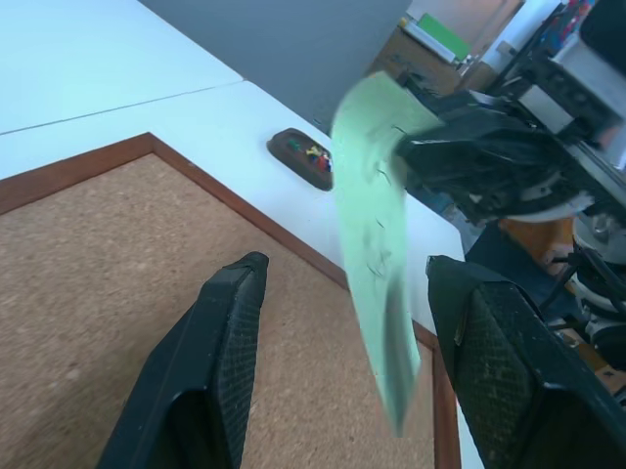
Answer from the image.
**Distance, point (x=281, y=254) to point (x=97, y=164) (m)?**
About 0.136 metres

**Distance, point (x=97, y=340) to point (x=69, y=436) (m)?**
About 0.040 metres

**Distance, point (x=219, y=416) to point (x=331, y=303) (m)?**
About 0.217 metres

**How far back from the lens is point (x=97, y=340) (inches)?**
About 6.5 inches

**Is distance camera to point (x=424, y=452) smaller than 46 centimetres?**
Yes

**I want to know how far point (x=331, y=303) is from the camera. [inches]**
About 10.8 inches

